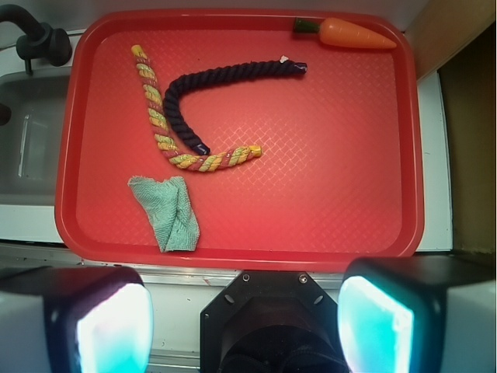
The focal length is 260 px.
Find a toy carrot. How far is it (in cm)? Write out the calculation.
Pixel: (353, 33)
Opposite edges: (344, 46), (346, 21)
Size in pixels = sqrt((346 - 344)**2 + (46 - 21)**2) = 25 px
True size ~ 2.8 cm
Depth = focal length * true size / size in pixels = 260 * 2.8 / 25 = 29.1 cm
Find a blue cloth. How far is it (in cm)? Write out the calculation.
Pixel: (169, 211)
Opposite edges: (155, 180), (189, 250)
Size in pixels = sqrt((189 - 155)**2 + (250 - 180)**2) = 78 px
True size ~ 8.1 cm
Depth = focal length * true size / size in pixels = 260 * 8.1 / 78 = 27.0 cm
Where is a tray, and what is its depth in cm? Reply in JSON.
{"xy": [326, 155], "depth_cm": 27.7}
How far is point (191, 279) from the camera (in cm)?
26.8
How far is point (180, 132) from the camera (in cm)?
27.5
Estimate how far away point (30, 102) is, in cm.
28.9
